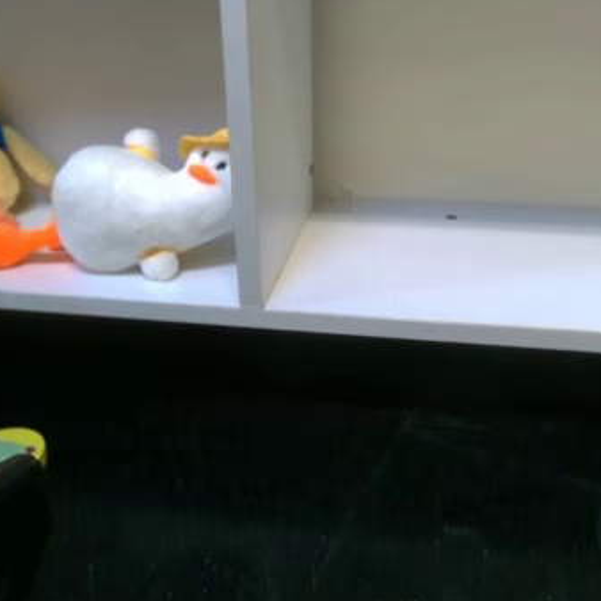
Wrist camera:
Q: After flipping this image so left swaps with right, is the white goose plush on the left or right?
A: right
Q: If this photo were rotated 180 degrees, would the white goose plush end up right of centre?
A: yes
